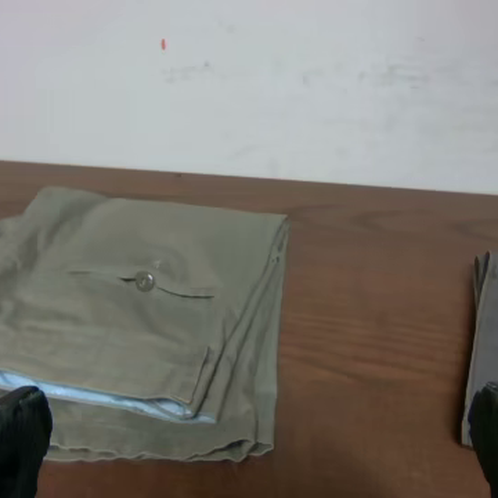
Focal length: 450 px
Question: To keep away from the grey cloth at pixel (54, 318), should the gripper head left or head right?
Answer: Right.

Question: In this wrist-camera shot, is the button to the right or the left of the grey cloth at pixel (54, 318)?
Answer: Right.

